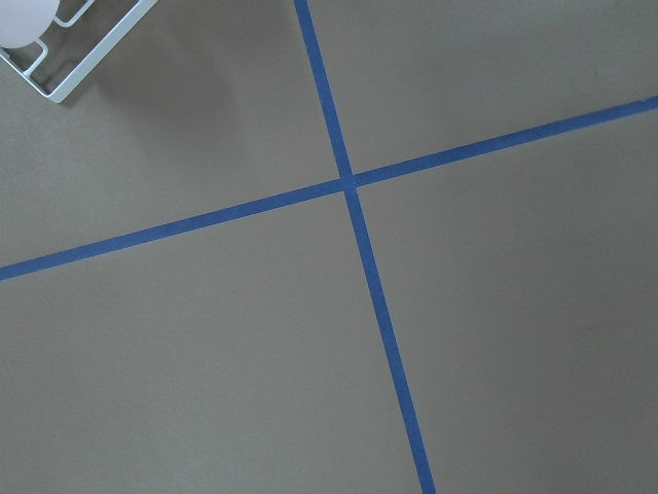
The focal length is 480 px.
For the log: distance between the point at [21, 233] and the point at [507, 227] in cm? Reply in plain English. It comes to 37.4 centimeters.
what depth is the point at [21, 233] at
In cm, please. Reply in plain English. 37.1 centimeters.
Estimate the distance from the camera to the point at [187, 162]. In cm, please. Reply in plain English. The depth is 36.9 centimeters.
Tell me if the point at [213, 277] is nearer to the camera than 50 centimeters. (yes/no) yes
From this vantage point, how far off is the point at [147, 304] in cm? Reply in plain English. The depth is 36.7 centimeters.
